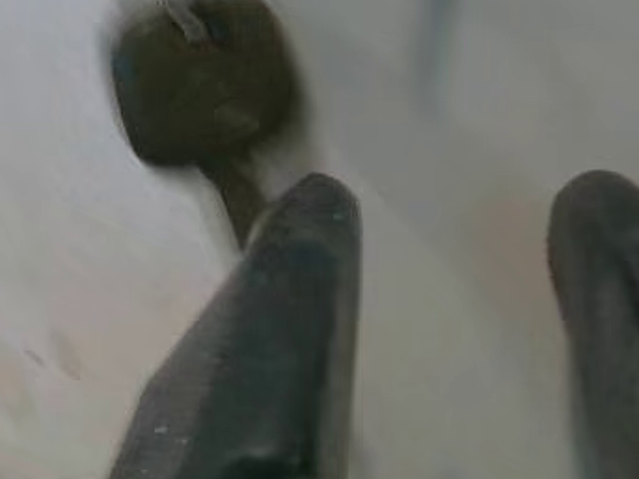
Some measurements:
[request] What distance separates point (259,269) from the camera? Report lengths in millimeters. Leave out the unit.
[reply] 75
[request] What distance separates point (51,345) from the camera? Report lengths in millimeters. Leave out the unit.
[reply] 330
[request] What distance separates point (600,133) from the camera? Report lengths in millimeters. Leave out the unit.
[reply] 100
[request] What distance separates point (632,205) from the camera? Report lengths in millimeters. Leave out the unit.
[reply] 90
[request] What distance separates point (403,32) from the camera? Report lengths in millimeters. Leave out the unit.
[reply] 117
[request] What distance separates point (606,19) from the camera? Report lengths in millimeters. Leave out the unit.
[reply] 92
